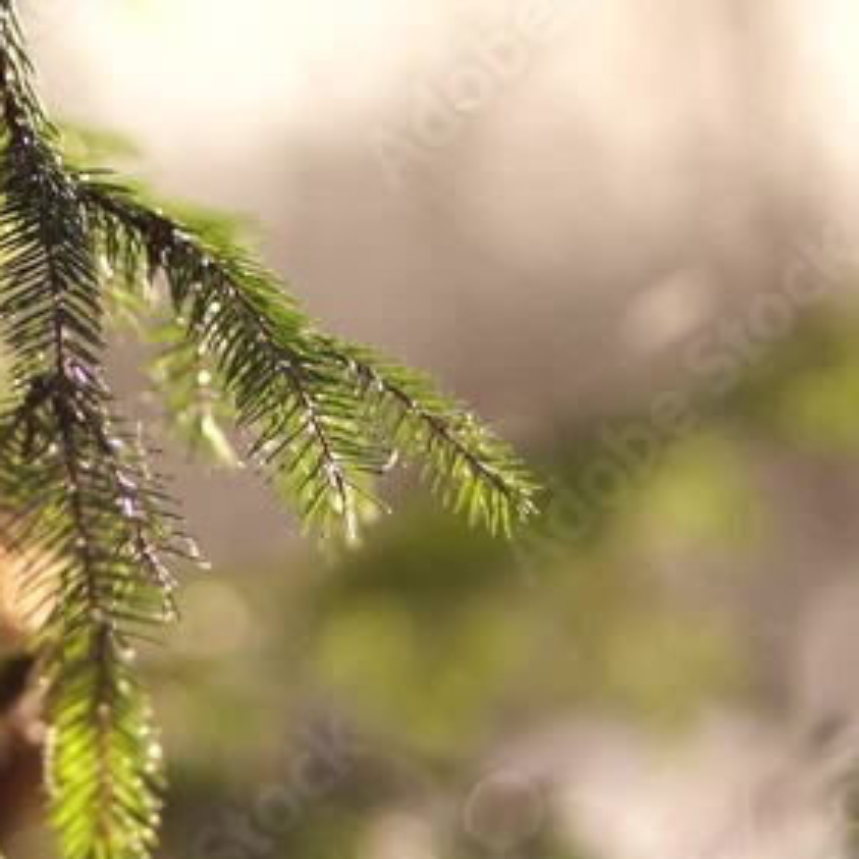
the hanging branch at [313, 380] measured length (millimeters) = 146
